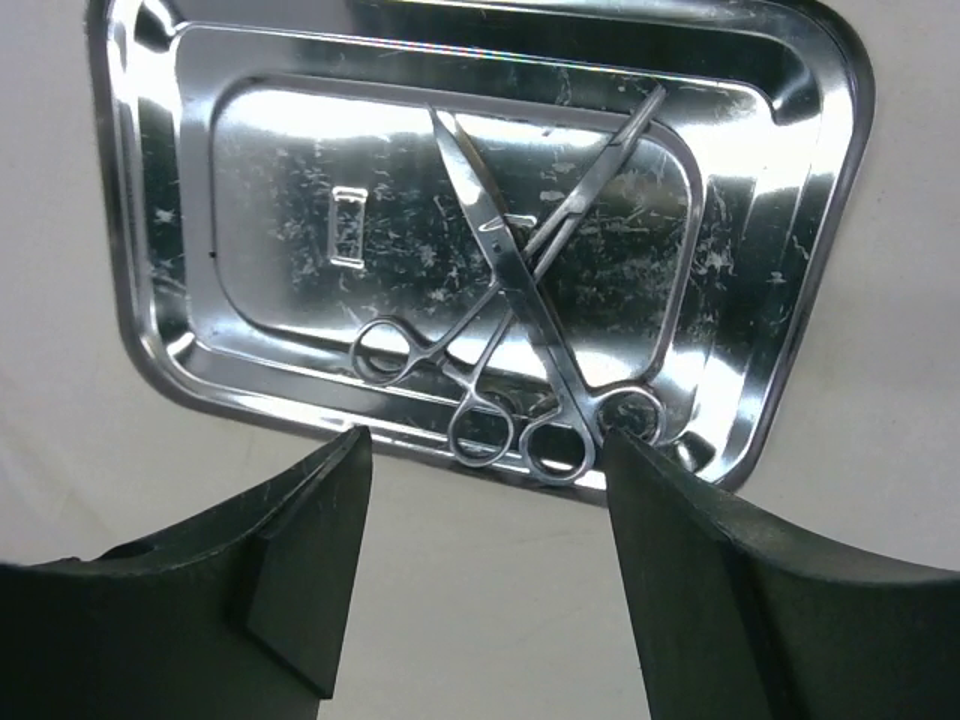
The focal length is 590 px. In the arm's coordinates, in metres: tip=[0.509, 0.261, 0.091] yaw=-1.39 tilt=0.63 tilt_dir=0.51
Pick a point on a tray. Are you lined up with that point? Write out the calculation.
Tray: at (285, 210)
Where the gripper would land if lowered vertically: (531, 369)
Error right in the picture ≈ -0.090 m
Error up in the picture ≈ 0.055 m
Picture right, in the arm's axes = (cos(yaw), sin(yaw)) = (cos(-1.39), sin(-1.39)) = (0.180, -0.984)
Picture up, in the arm's axes = (-sin(yaw), cos(yaw)) = (0.984, 0.180)
Move = error right · picture right + error up · picture up = -0.090 · (0.180, -0.984) + 0.055 · (0.984, 0.180) = (0.038, 0.098) m
Goal = tip + move = (0.509, 0.261) + (0.038, 0.098) = (0.547, 0.359) m
Distance to move = √(0.038² + 0.098²) = 0.105 m
Lined up (within 0.02 m)? 0.105 ≥ 0.02, so no
